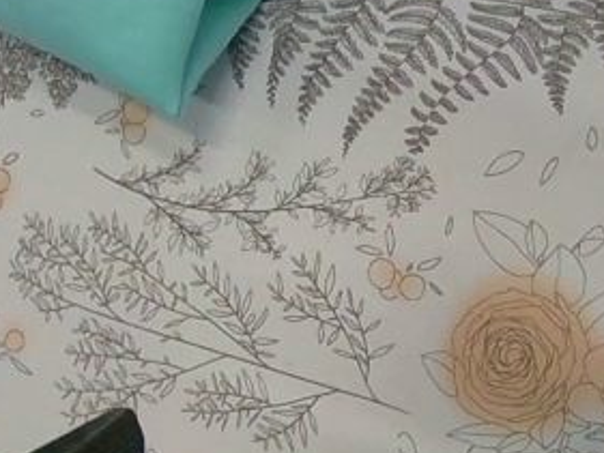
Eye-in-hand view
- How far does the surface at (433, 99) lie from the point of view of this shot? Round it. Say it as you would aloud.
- Twenty-six centimetres.
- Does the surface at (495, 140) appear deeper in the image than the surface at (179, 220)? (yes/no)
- No.
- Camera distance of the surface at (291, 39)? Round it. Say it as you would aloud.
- Twenty-eight centimetres.
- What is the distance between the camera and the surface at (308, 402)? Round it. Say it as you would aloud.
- Twenty-seven centimetres.
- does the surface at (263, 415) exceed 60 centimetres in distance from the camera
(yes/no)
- No.
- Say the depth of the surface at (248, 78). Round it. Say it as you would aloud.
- Twenty-nine centimetres.
